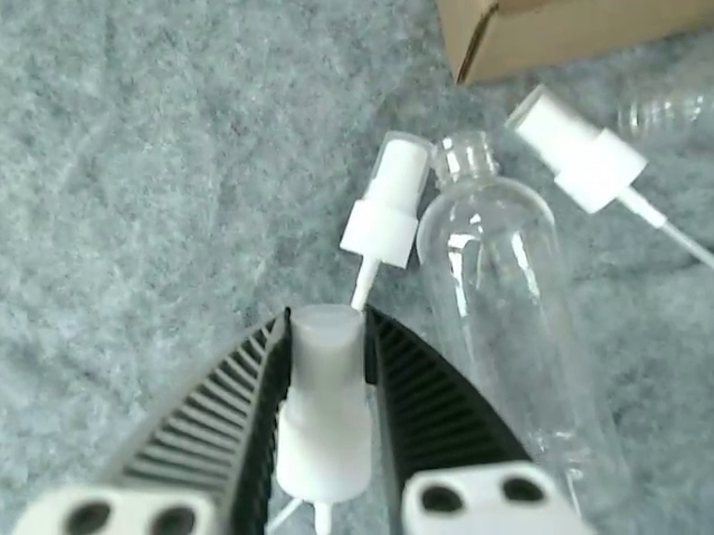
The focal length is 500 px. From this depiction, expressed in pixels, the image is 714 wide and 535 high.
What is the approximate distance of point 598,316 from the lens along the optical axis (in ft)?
0.53

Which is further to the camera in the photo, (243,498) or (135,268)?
(135,268)

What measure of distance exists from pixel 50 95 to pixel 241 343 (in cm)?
13.2

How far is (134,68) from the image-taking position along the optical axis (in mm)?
179

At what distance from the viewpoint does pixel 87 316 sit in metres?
0.18

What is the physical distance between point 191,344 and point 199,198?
5.1cm

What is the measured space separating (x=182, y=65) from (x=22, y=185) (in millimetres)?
73

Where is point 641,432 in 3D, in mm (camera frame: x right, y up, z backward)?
(90, -52, -160)

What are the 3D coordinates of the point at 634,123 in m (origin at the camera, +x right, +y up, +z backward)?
(0.088, 0.046, -0.160)

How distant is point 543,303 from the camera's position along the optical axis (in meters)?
0.16

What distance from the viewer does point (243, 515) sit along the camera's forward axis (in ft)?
0.25

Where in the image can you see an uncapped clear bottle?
(508, 289)

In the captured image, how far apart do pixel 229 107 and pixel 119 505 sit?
0.14 meters

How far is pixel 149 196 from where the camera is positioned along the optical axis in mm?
177

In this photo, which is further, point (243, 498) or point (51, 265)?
point (51, 265)

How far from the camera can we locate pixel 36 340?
0.18m

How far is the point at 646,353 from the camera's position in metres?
0.16
